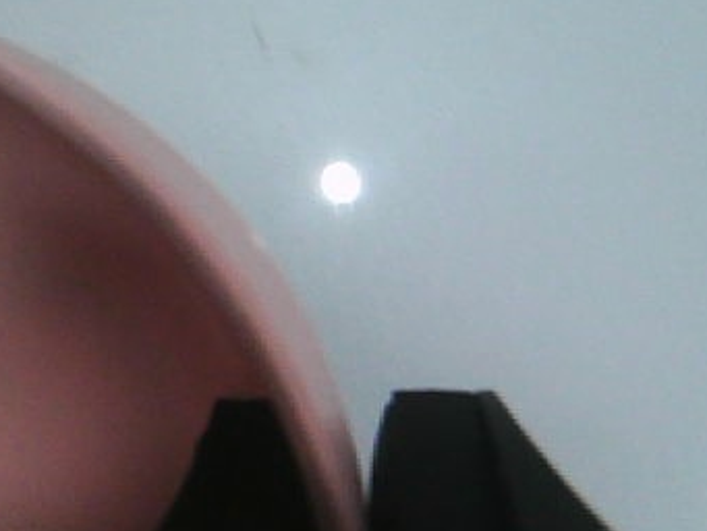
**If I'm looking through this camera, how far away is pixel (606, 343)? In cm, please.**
About 30.2 centimeters from the camera.

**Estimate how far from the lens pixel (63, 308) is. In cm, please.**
It's 14.4 centimeters away.

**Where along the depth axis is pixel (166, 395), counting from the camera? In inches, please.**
5.7 inches from the camera.

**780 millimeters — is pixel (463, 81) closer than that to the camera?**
Yes

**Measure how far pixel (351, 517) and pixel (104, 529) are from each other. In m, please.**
Best guess: 0.067 meters.

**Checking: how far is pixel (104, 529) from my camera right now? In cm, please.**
About 14.7 centimeters from the camera.

